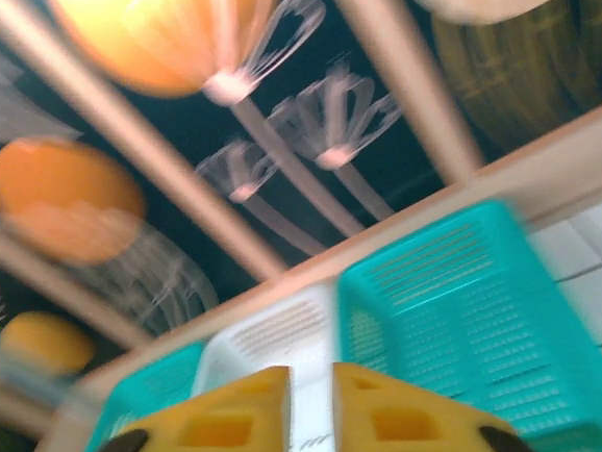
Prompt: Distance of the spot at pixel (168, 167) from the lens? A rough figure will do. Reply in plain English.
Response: The spot at pixel (168, 167) lies at roughly 60 cm from the camera.

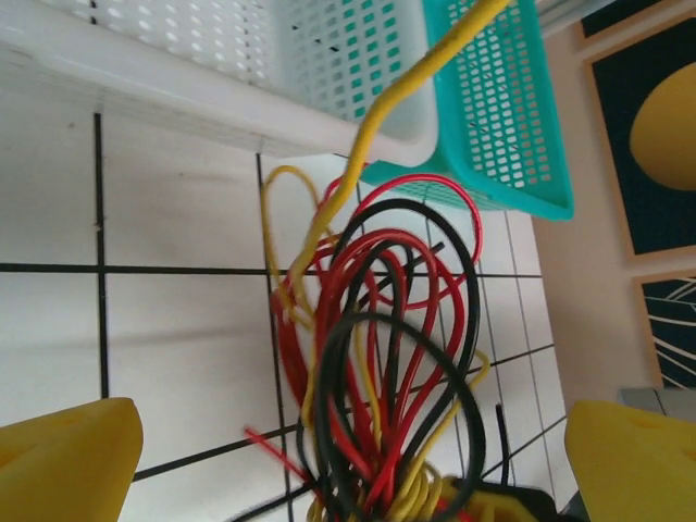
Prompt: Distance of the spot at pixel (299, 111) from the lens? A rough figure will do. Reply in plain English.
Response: The spot at pixel (299, 111) lies at roughly 18 cm from the camera.

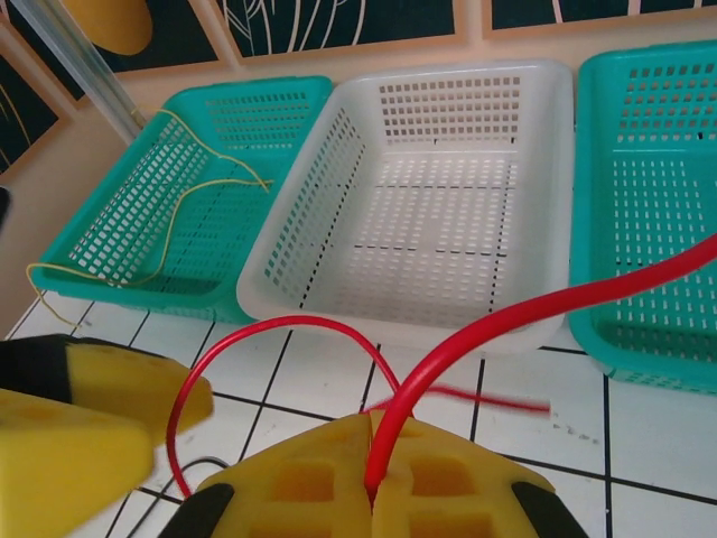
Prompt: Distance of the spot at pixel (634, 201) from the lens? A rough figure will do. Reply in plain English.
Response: The spot at pixel (634, 201) lies at roughly 46 cm from the camera.

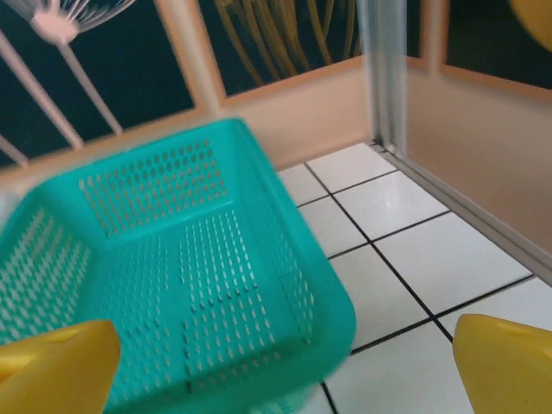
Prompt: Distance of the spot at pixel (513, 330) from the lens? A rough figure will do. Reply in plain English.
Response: The spot at pixel (513, 330) lies at roughly 8 cm from the camera.

